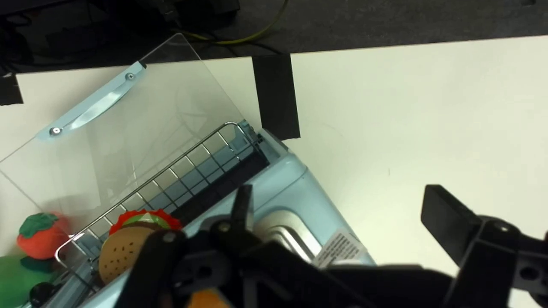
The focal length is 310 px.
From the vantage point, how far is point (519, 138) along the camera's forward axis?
491 millimetres

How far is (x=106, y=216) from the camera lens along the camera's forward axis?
41.1cm

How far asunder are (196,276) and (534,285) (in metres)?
0.122

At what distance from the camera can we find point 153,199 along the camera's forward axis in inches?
16.36

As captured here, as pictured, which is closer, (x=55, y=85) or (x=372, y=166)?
(x=55, y=85)

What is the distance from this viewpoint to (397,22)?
1.146 m

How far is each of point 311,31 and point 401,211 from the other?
813 millimetres

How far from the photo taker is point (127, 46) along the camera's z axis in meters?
1.013

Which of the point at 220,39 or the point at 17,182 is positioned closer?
the point at 17,182

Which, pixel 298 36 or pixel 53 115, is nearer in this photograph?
pixel 53 115

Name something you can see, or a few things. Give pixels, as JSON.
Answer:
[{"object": "wire rack", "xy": [147, 185]}]

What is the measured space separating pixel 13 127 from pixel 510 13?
61.26 inches

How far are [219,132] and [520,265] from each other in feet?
1.132

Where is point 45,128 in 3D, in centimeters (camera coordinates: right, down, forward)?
(-26.2, -2.9, 35.8)

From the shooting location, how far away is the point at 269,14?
107.8cm

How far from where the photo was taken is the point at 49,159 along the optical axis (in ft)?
1.259

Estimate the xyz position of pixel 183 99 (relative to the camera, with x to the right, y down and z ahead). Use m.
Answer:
(-0.115, -0.069, 0.393)

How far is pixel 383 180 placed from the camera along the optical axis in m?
0.467
